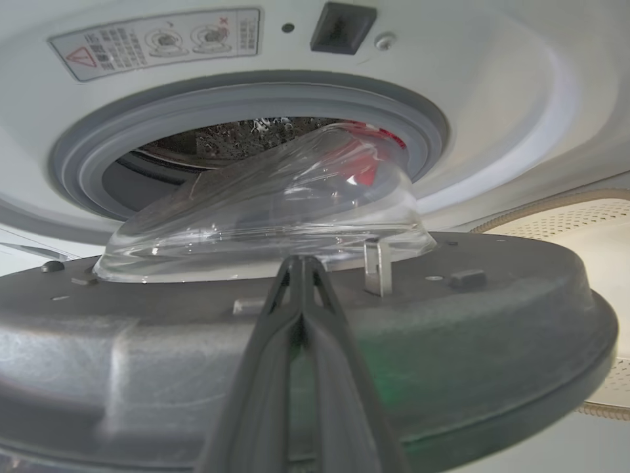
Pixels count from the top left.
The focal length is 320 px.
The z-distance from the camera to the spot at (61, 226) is 322 millimeters.
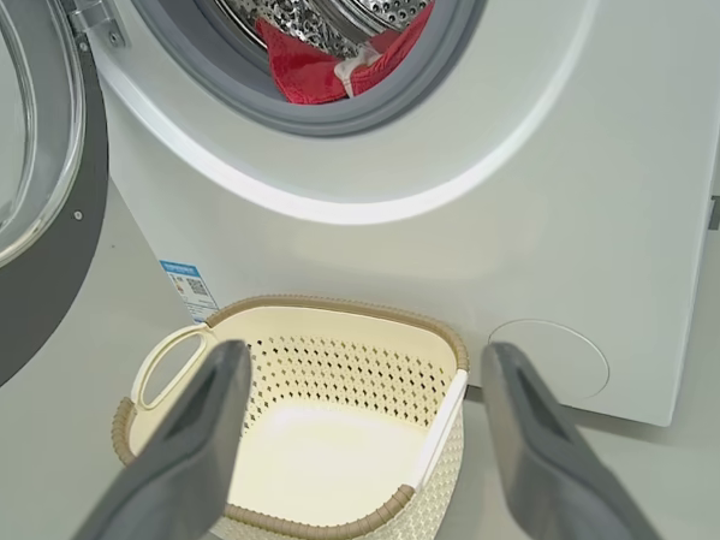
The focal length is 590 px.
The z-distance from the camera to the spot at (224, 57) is 564 millimeters.
